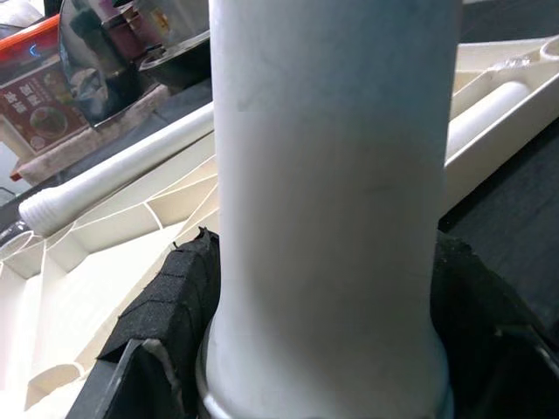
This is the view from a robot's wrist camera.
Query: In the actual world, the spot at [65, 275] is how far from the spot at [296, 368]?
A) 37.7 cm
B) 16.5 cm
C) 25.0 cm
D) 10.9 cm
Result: A) 37.7 cm
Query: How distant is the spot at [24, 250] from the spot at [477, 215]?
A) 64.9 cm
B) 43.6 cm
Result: B) 43.6 cm
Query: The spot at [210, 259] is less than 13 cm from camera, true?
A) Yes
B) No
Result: A) Yes
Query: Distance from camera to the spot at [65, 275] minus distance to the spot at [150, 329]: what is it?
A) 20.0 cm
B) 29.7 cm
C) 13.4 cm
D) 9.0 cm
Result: B) 29.7 cm
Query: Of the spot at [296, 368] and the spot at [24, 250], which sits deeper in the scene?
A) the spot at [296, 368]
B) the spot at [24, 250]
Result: B) the spot at [24, 250]
